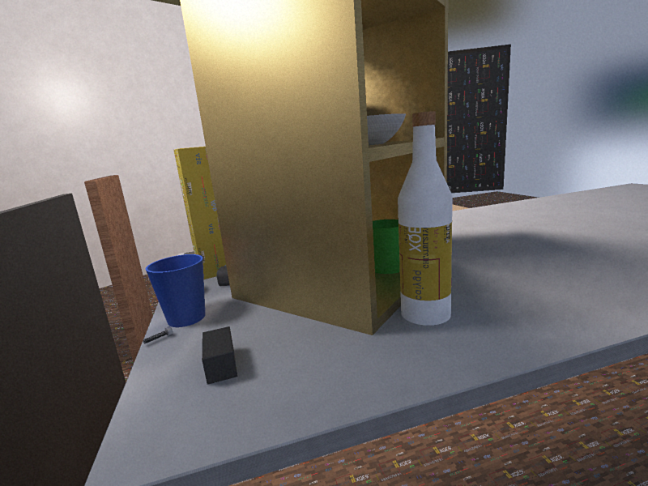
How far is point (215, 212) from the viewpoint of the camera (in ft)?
2.562

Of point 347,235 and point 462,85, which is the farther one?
point 462,85

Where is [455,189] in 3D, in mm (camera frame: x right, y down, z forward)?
(362, -148, 972)

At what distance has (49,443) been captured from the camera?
25.92 inches

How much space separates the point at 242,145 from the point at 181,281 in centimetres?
23.6

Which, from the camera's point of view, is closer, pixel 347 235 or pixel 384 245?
pixel 347 235

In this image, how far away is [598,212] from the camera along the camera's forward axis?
3.462ft

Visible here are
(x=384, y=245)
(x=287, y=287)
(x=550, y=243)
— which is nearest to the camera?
(x=287, y=287)

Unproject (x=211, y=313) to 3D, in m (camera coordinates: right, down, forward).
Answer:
(-0.202, 0.125, 0.631)

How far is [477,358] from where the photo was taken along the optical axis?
440 millimetres

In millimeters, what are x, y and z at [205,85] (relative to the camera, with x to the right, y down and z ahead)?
(-190, -253, 567)

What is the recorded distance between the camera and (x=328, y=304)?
545mm

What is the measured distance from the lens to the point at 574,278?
0.637 m

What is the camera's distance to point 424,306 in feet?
1.701

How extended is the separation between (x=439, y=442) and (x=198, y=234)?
3.881ft

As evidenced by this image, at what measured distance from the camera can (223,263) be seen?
81.3 cm

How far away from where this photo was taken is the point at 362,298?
19.85 inches

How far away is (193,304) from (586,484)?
1.358 m

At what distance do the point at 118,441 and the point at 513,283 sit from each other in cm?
63.2

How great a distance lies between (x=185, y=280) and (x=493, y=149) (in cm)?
82.3

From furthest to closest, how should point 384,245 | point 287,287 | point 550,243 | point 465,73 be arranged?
point 465,73 > point 550,243 > point 384,245 > point 287,287

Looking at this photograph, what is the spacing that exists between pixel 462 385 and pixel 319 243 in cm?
25.9
